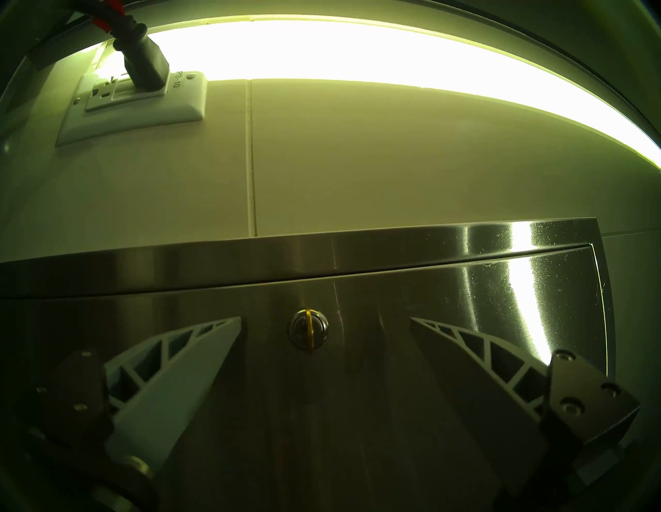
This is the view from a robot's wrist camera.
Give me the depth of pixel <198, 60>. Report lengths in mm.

Around 166 millimeters

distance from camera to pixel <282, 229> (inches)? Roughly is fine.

Around 6 inches

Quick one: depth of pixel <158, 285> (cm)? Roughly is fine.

Around 13 centimeters

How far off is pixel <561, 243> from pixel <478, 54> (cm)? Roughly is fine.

Around 18 centimeters

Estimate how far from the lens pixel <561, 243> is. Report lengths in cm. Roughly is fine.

Around 17 centimeters

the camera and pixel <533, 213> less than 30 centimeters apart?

Yes

